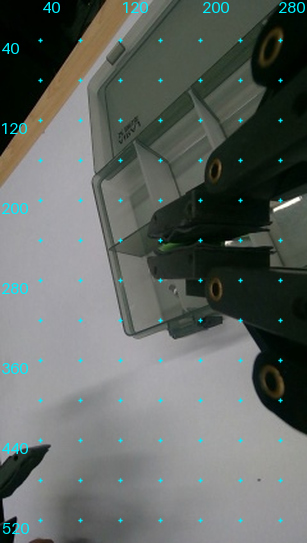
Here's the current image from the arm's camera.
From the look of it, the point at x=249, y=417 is 17 cm from the camera.
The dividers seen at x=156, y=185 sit 19 cm from the camera.
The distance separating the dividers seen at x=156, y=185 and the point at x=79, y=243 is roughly 13 cm.
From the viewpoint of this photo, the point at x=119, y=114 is 26 cm away.
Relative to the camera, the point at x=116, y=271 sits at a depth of 20 cm.
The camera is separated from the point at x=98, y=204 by 22 cm.
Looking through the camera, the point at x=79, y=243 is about 29 cm away.
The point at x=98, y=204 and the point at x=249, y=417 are 18 cm apart.
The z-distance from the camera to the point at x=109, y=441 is 24 cm.
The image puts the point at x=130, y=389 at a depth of 23 cm.
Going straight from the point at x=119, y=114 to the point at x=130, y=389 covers 25 cm.
